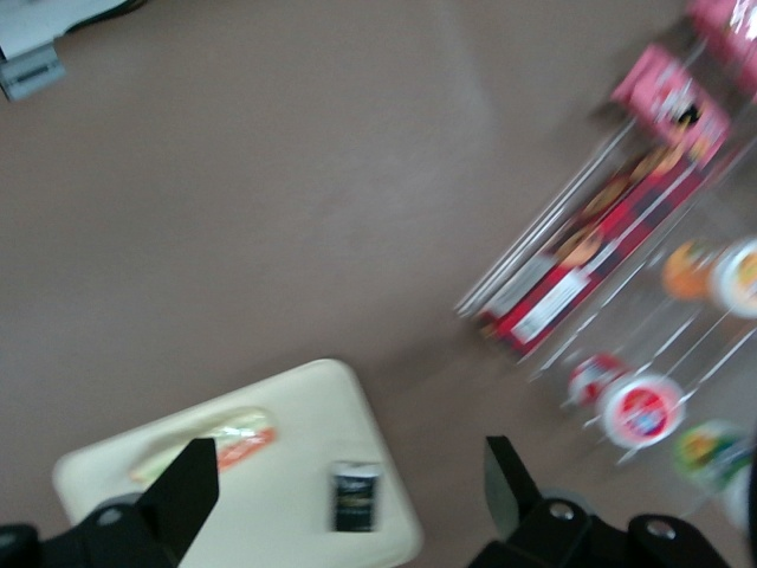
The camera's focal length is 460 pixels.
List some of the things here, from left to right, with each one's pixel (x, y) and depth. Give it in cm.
gray metal bracket: [34, 70], 51.3 cm
white plastic tray: [272, 509], 54.3 cm
black small box: [355, 484], 51.6 cm
red cookie box: [565, 240], 45.3 cm
red cookie box: [606, 244], 40.3 cm
red bottle white cap: [635, 411], 35.6 cm
pink snack packet: [658, 91], 43.3 cm

